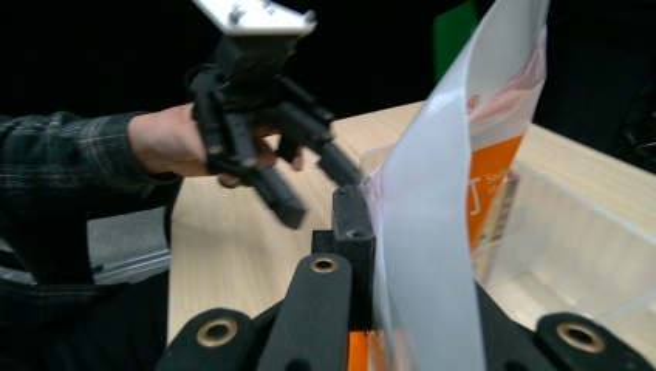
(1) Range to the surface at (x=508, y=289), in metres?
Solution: 0.309 m.
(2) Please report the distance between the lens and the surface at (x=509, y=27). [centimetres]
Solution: 7.7 cm.
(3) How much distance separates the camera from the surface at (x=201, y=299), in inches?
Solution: 12.9 in.
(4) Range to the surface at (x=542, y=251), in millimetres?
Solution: 309 mm.
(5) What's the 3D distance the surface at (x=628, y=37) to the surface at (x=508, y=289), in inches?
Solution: 48.4 in.
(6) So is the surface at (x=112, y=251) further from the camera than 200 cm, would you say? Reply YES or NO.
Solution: NO.
